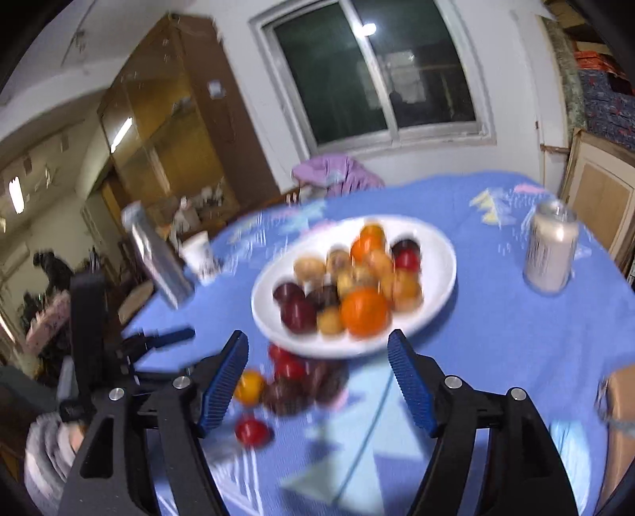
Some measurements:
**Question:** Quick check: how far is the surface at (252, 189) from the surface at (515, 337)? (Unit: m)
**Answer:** I get 1.432 meters.

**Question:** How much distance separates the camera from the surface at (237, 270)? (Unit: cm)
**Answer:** It's roughly 47.9 centimeters from the lens.

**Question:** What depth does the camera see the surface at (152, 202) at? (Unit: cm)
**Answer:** It's 154.6 centimeters away.

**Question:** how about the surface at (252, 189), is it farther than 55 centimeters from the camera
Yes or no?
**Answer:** Yes

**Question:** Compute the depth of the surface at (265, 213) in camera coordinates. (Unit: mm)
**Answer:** About 717 millimeters.

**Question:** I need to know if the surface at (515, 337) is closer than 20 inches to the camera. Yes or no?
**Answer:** Yes

